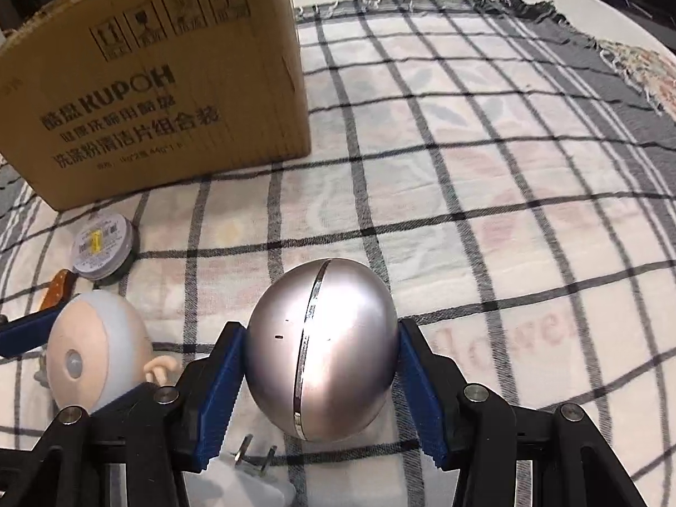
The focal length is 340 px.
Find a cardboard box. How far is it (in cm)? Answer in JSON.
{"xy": [163, 70], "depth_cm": 15.0}
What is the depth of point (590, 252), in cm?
16.0
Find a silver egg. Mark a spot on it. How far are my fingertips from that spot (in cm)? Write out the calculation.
Where the fingertips would meet: pixel (321, 334), depth ≈ 12.9 cm
Silver egg: pixel (324, 339), depth ≈ 9.9 cm
Ahead = object depth - fingertip depth = 9.9 - 12.9 = -3.0 cm
Right of the fingertips ≈ 0.0 cm
Down from the fingertips ≈ -0.7 cm
Distance = √(ahead² + right² + down²) = √((-3.0)² + 0.0² + (-0.7)²) = 3.1 cm
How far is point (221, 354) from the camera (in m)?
0.097
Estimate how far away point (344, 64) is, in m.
0.287
